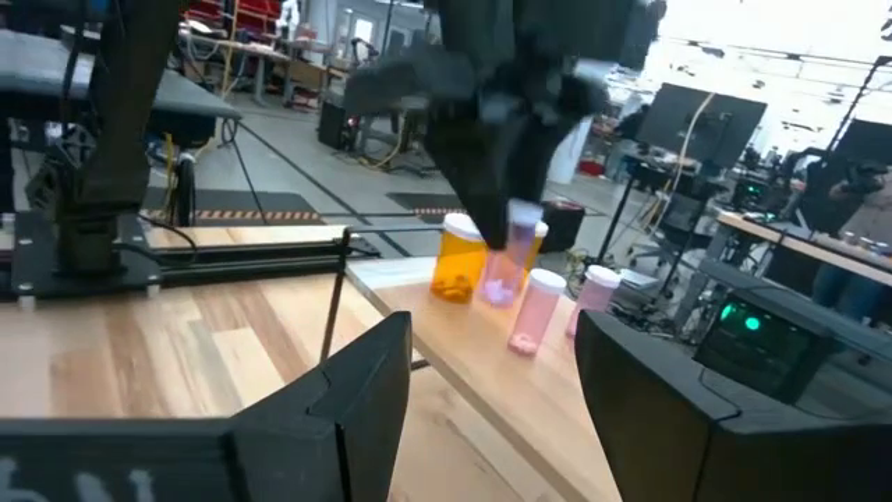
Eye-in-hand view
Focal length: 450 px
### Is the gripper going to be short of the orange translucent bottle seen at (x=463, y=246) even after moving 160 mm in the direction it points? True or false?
True.

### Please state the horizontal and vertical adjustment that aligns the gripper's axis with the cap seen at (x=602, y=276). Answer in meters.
In the tool frame, pointing the fingers straight at the cap seen at (x=602, y=276) calls for a shift of 0.108 m to the right and 0.088 m down.

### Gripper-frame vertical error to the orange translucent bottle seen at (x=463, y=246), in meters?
The gripper should go 0.068 m down.

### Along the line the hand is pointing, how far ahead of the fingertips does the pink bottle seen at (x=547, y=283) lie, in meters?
0.192 m or so.

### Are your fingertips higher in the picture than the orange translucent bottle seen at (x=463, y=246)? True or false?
False.

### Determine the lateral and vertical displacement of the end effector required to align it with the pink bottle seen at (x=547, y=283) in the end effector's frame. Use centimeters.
Shift 5.5 cm to the right and 7.5 cm down.

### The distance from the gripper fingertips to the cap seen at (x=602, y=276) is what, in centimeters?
Something like 27.3 cm.

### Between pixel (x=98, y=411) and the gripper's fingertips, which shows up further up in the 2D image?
The gripper's fingertips are further up in the 2D image.

